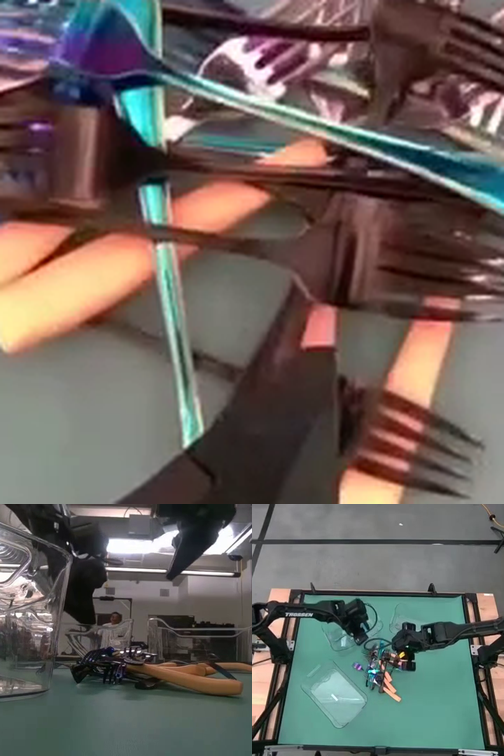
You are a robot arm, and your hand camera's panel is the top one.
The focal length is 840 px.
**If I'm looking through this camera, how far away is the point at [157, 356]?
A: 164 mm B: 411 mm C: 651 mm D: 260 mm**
D

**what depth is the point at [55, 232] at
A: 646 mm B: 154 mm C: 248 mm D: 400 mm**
C

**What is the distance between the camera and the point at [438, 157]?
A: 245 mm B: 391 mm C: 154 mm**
A

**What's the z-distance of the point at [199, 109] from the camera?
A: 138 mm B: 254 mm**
B

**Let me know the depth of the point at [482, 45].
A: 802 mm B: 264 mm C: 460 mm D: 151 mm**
B

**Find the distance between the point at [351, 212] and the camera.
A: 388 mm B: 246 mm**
B

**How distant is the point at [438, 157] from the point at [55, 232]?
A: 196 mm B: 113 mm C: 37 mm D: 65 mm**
B

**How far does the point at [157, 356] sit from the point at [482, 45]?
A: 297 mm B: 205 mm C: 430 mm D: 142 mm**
D

